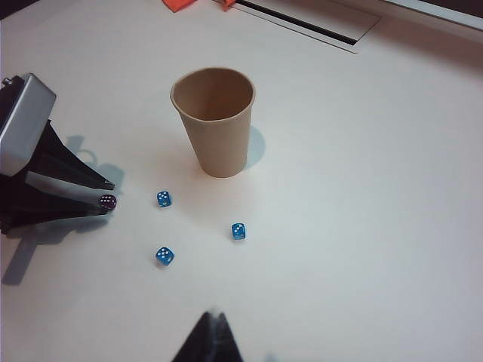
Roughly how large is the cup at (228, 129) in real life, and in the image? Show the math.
Actual span: about 10.3 cm
Edge pixels: (201, 69), (244, 164)
Span in the image = sqrt((244 - 201)^2 + (164 - 69)^2) = 104 px
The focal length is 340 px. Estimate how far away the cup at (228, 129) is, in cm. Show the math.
Depth = focal length * actual span / span in the image = 340 * 10.3 / 104 = 33.7 cm
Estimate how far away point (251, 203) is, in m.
0.35
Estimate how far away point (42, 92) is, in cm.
23.7
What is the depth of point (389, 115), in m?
0.41
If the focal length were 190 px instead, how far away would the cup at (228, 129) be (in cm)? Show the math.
Depth = focal length * actual span / span in the image = 190 * 10.3 / 104 = 18.8 cm
